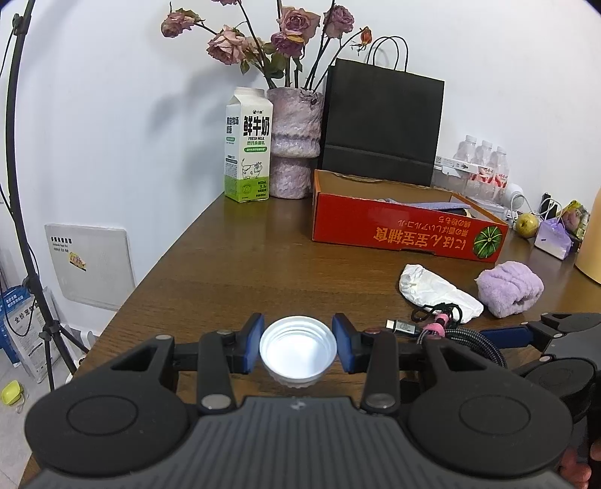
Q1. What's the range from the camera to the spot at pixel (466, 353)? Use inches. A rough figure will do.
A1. approx. 3 inches

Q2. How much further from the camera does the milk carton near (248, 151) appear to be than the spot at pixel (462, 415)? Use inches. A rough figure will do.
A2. approx. 18 inches

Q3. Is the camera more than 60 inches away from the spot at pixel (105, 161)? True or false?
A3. false

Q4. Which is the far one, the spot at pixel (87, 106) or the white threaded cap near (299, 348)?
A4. the spot at pixel (87, 106)

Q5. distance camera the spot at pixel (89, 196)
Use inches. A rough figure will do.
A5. approx. 27 inches

